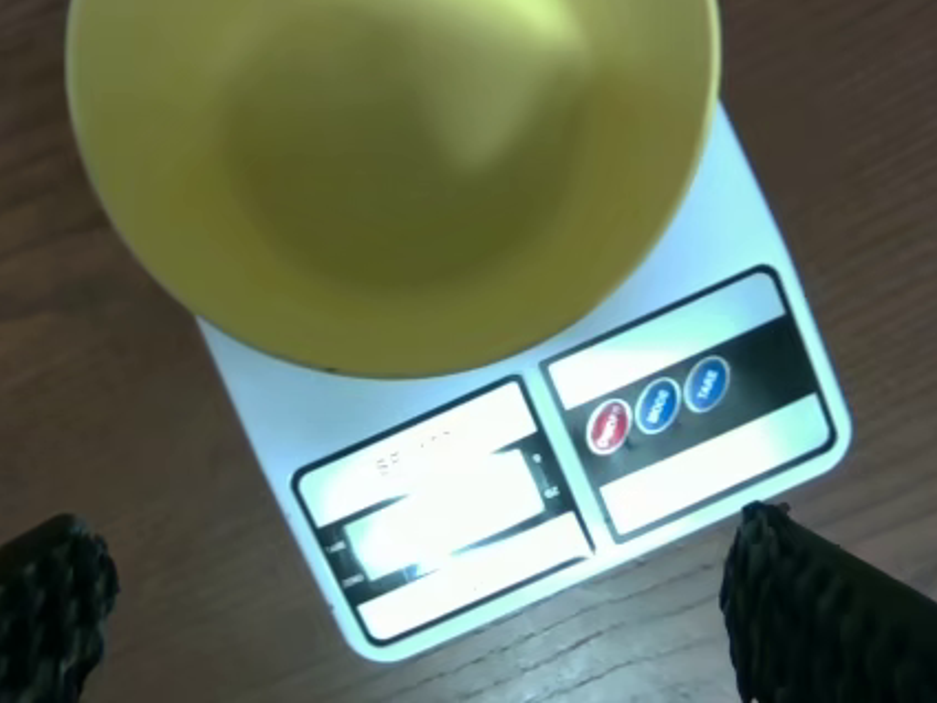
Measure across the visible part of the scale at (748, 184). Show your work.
Physical size ≈ 15.1 cm
Edges: (279, 501), (796, 275)
Apparent size = √((796 − 279)² + (501 − 275)²) = 564 px
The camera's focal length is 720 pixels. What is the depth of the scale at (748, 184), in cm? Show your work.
Distance = focal length × physical size / apparent size = 720 × 15.1 / 564 = 19.3 cm
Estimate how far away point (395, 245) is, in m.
0.173
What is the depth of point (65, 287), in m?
0.213
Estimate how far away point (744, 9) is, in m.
0.213
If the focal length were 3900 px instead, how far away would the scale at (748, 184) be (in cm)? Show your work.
Distance = focal length × physical size / apparent size = 3900 × 15.1 / 564 = 104.4 cm
